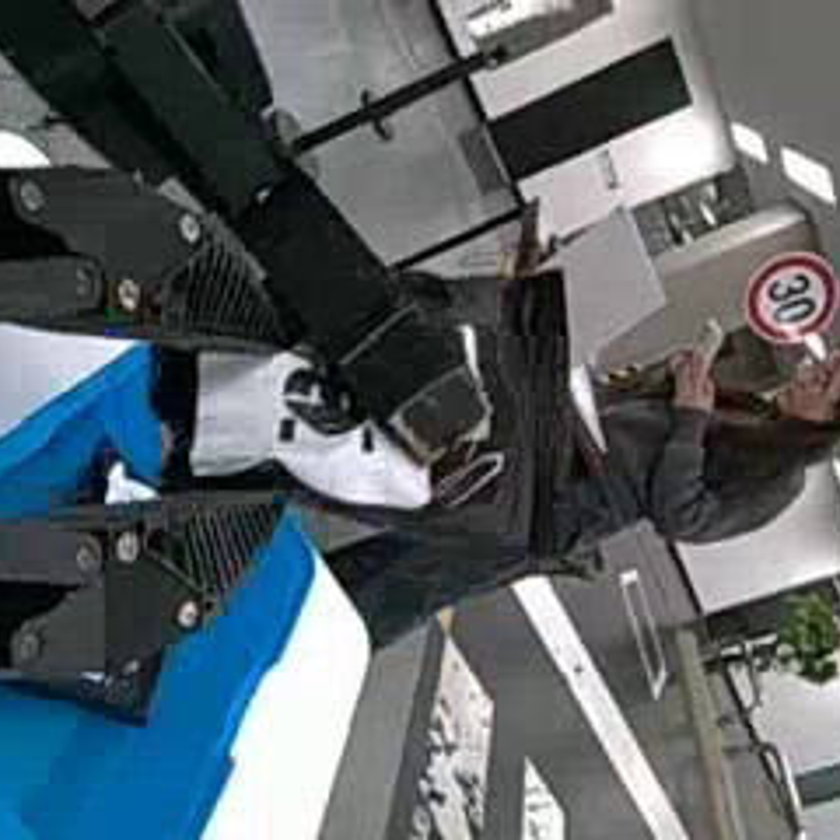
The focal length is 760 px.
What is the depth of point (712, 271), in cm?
622.0
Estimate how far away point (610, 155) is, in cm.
725.3
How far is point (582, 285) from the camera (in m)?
1.516
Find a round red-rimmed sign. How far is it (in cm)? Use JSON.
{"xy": [792, 299], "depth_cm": 369.0}
